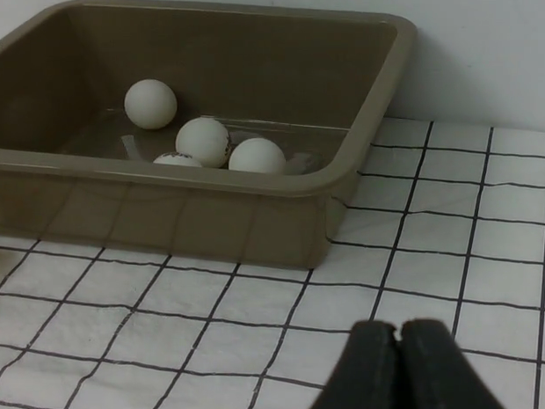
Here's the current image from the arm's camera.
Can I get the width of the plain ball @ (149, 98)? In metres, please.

About 0.040 m.

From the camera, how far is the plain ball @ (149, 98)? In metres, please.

About 0.637 m.

